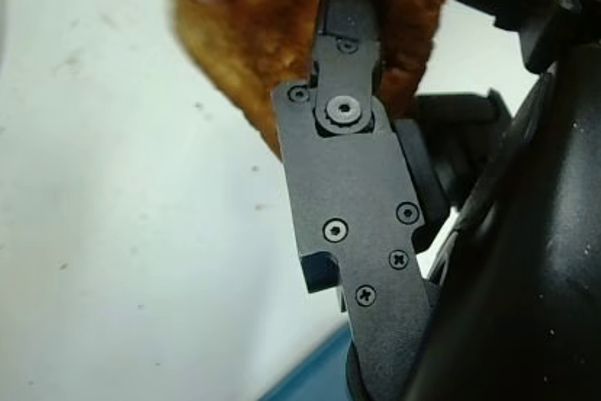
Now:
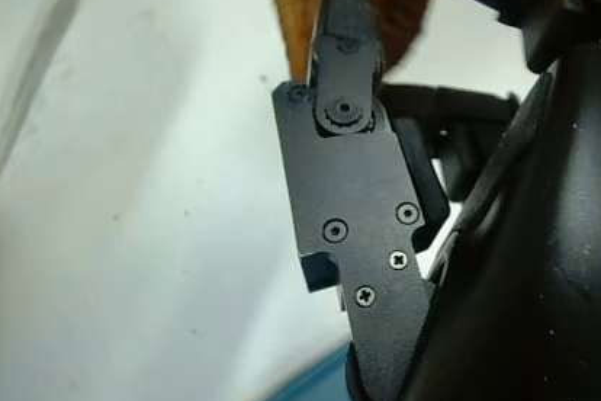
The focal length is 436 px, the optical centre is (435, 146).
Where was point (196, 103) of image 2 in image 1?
[133, 141]
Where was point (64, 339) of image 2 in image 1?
[32, 388]
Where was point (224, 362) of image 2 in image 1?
[194, 387]
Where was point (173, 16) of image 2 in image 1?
[98, 59]
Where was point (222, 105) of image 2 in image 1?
[160, 138]
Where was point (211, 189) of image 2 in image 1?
[159, 223]
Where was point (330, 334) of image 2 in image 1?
[300, 343]
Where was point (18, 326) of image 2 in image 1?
out of view
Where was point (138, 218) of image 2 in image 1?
[88, 262]
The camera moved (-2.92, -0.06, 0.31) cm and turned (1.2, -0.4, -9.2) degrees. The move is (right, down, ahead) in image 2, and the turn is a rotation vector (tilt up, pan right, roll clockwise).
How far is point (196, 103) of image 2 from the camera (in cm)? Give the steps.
In image 1: (133, 141)
Lens distortion: small
With the camera's turn undone = (133, 141) rotated by (-1.2, 0.4, 9.2) degrees = (142, 102)
Shift in x = 142 − 196 = -54 px
Pixels from centre = 142 − 435 = -293 px
Depth = (focal length × move right − pixels from centre × move ahead) / shift = (436 × (-2.92) − (-293) × 0.31) / (-54) = (-1273.12 − (-90.83)) / (-54) = -1182.29 / (-54) = 21.9 cm
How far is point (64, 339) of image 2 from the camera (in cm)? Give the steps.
In image 1: (32, 388)
Lens distortion: too large to triangulate
Estimated depth ≈ 15.4 cm
